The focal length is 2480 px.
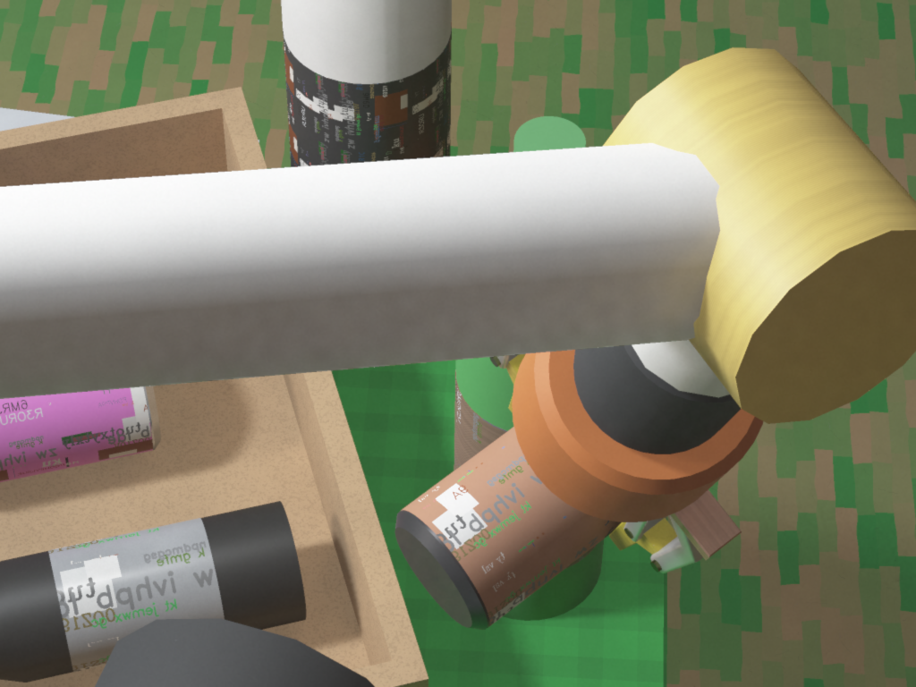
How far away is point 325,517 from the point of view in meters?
1.28

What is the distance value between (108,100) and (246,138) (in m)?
1.21

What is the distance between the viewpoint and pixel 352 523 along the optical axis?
1.19m

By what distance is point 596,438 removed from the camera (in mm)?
779

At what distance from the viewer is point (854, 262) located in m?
0.61

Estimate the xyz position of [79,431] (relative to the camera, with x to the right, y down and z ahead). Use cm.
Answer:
(-19.1, 4.4, 124.8)

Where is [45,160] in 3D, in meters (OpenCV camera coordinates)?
(-0.226, -0.100, 1.359)

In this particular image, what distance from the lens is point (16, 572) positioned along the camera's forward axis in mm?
1180

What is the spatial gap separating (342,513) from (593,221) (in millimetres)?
606

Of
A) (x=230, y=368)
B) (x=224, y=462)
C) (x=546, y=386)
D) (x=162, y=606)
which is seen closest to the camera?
(x=230, y=368)

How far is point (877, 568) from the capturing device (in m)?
2.16

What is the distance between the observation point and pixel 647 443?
0.77 m

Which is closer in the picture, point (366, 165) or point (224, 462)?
point (366, 165)

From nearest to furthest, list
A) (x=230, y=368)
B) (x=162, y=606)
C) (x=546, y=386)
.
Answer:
(x=230, y=368) < (x=546, y=386) < (x=162, y=606)

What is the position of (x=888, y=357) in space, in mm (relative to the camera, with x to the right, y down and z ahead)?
(113, 4, 652)

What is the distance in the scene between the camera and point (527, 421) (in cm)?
80.4

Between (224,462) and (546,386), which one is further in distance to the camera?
(224,462)

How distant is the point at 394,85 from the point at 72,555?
29.0cm

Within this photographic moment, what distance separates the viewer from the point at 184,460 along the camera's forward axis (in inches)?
51.13

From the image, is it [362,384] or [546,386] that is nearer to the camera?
[546,386]

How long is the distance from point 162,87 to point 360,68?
1.32 m

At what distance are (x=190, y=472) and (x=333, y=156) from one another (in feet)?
0.60

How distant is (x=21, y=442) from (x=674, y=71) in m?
1.43
